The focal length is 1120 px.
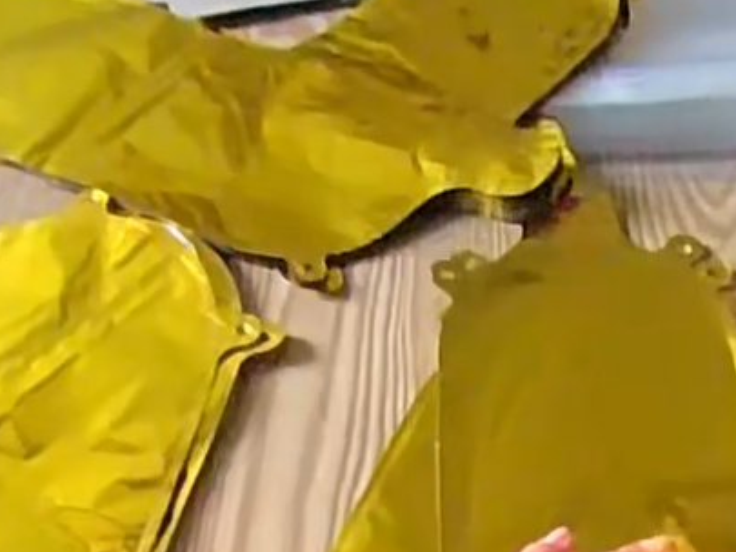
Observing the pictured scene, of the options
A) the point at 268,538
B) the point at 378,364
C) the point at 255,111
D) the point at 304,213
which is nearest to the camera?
the point at 268,538

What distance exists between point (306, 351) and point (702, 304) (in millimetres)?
162

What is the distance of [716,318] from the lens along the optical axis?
0.446 m

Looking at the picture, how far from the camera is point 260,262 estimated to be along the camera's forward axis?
1.589 ft

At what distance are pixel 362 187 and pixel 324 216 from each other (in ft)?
0.076

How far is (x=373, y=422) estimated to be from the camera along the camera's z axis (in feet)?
1.397

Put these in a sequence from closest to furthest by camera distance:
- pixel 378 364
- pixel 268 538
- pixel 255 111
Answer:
pixel 268 538 → pixel 378 364 → pixel 255 111

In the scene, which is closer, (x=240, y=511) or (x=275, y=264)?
(x=240, y=511)

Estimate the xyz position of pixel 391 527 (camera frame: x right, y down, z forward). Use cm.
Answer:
(0.8, 8.9, 39.2)

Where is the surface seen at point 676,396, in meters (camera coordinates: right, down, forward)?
(0.119, 0.046, 0.424)

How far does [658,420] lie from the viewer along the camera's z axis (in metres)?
0.418

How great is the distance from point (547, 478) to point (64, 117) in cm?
31.3

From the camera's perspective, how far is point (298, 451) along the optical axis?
0.418m

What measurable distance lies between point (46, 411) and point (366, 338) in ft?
0.419

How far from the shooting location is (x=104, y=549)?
1.264 ft

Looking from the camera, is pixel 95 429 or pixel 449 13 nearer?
pixel 95 429

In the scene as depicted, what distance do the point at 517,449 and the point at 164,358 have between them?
143 millimetres

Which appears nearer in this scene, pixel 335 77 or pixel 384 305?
pixel 384 305

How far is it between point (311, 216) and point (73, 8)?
22.4 cm

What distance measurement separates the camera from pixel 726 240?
1.573 feet

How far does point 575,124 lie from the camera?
20.30 inches

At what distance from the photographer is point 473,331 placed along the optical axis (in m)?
0.452

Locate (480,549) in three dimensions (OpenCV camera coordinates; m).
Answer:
(0.039, 0.095, 0.381)
